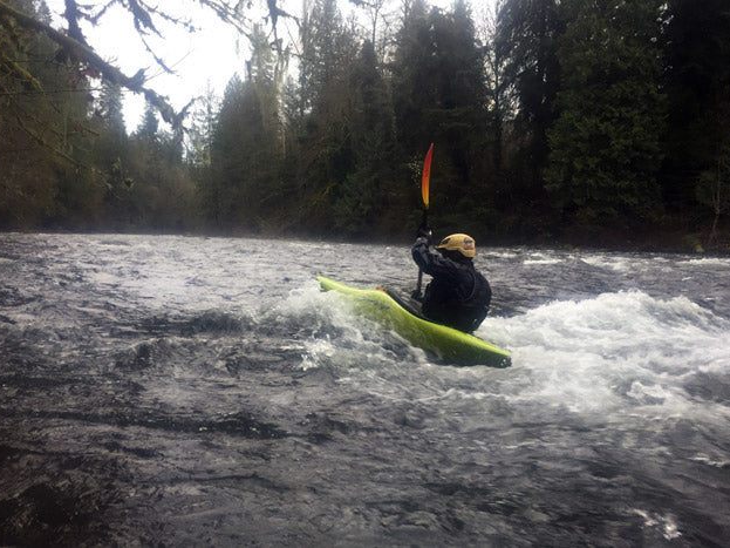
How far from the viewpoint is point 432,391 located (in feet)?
14.7

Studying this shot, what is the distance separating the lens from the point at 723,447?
3.38 meters

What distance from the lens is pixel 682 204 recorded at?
68.7 ft

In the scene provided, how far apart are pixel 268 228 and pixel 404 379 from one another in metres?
30.1

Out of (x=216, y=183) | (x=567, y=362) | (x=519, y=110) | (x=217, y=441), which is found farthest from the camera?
(x=216, y=183)

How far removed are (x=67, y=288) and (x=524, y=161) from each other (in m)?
21.1

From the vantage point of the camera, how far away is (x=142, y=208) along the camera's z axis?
3835 cm

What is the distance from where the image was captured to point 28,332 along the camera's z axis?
599 cm

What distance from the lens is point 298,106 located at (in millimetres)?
34970

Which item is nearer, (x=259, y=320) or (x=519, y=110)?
(x=259, y=320)

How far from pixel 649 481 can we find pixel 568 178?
20.8 m

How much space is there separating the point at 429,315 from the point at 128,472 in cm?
361

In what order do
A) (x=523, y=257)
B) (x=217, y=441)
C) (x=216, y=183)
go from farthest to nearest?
(x=216, y=183) → (x=523, y=257) → (x=217, y=441)

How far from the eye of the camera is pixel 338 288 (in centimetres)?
719

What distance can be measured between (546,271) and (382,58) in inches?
727

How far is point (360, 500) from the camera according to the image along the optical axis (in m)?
2.78

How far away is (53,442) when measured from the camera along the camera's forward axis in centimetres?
324

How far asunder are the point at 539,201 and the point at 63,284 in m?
20.5

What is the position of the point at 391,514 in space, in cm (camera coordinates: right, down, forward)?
(13, 117, 266)

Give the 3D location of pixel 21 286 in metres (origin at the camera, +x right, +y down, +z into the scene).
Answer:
(-5.69, 0.21, 9.04)

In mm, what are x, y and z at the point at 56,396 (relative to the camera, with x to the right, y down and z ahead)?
(-2276, 900, 4030)

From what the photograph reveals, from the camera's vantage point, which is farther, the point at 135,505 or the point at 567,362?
the point at 567,362

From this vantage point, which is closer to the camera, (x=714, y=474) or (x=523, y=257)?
(x=714, y=474)
